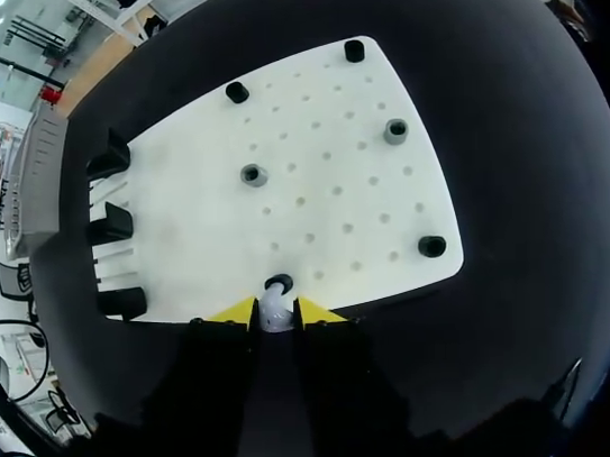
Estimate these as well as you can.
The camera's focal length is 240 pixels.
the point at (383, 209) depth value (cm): 11.8
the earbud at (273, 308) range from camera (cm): 9.0
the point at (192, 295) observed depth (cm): 14.0
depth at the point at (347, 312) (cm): 12.5
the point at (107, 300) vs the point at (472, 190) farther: point at (107, 300)
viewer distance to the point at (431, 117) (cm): 11.8
